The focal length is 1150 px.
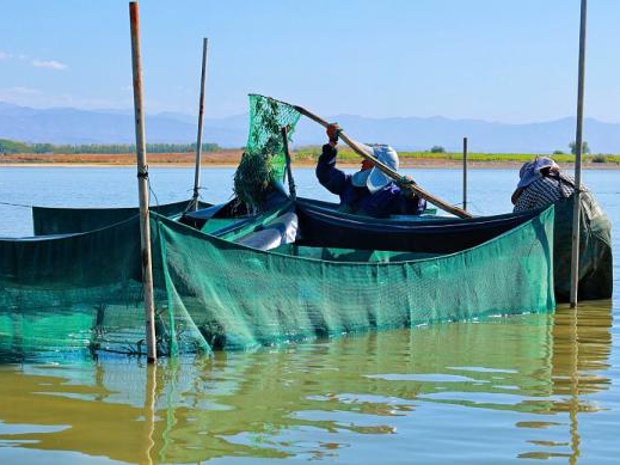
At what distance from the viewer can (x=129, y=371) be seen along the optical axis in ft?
28.6

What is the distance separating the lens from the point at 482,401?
8.16 m

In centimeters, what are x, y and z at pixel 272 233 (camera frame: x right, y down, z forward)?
(-36, 1, 1128)

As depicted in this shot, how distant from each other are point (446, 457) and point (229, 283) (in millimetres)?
2787

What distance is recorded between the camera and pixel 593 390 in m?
8.65

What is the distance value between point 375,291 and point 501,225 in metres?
2.23

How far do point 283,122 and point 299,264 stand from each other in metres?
3.87

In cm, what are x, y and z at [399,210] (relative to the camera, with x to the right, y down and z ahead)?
(103, -25, 1325)

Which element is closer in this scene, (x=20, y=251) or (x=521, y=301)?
(x=20, y=251)

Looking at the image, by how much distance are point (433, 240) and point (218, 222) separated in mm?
2560

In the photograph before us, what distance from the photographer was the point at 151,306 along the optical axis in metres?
8.35

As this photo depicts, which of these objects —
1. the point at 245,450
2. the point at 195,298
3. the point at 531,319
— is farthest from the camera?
the point at 531,319

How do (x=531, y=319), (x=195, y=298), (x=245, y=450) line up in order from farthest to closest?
1. (x=531, y=319)
2. (x=195, y=298)
3. (x=245, y=450)

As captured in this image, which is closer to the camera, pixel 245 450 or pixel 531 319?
pixel 245 450

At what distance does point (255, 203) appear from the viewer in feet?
42.8

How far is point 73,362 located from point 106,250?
0.98 metres

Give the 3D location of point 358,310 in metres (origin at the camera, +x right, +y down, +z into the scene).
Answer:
(0.43, 0.69, 10.15)

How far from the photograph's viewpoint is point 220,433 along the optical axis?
23.8ft

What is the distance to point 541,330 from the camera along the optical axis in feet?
37.0

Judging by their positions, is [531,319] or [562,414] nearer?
[562,414]

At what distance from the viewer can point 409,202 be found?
13151 millimetres

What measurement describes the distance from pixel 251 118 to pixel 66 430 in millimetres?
6541

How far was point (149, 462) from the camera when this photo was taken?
6.70m
